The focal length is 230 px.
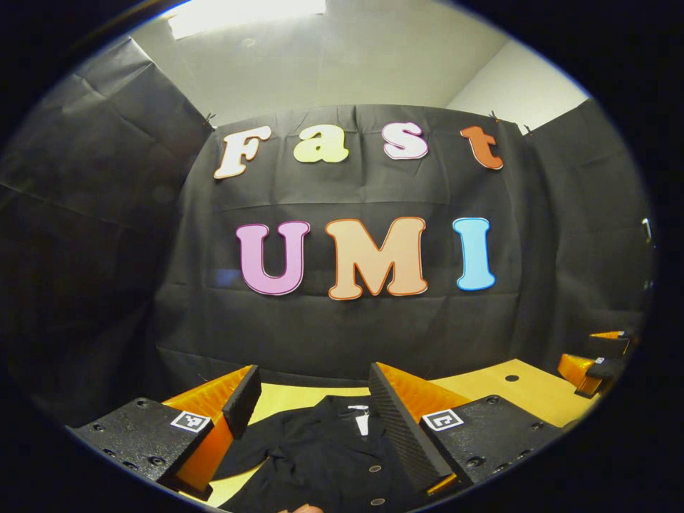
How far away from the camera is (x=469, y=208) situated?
71.2cm

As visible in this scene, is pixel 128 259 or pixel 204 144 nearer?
pixel 128 259

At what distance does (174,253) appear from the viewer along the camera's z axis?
747 mm

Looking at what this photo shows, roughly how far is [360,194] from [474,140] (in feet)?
2.04

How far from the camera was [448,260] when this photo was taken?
70.0cm

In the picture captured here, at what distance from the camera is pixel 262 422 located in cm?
35.9

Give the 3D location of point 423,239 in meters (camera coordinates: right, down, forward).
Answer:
(0.271, -0.065, 0.708)

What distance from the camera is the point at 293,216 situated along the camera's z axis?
76.3cm

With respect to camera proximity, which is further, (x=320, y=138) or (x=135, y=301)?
(x=320, y=138)

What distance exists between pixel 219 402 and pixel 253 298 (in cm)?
70.9

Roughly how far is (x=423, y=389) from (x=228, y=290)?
31.62 inches

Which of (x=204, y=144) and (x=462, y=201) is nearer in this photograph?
(x=462, y=201)

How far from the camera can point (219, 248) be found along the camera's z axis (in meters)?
0.78

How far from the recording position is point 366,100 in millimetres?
1283

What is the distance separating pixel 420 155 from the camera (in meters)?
0.73

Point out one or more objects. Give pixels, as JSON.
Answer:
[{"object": "black garment", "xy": [315, 456]}, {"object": "wooden table", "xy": [522, 388]}]

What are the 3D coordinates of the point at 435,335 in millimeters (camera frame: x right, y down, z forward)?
(325, 301, 675)

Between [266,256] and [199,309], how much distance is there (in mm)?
384
